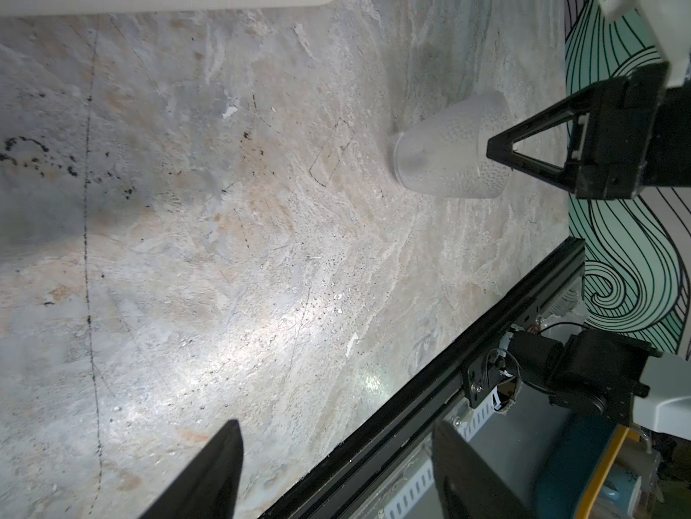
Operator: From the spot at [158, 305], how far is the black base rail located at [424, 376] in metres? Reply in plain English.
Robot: It's about 0.298 metres.
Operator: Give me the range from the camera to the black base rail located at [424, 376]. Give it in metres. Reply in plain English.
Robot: About 0.356 metres from the camera.
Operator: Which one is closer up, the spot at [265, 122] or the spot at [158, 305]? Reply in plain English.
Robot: The spot at [158, 305] is closer.
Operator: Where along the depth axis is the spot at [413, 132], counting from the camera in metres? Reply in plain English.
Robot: 0.267 metres from the camera.
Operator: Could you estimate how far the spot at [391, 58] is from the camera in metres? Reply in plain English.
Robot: It's 0.269 metres away.
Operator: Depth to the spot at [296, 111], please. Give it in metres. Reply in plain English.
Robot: 0.223 metres, roughly.
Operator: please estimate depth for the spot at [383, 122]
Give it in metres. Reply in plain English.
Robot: 0.272 metres or so.
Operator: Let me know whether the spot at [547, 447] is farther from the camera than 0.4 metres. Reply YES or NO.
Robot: YES
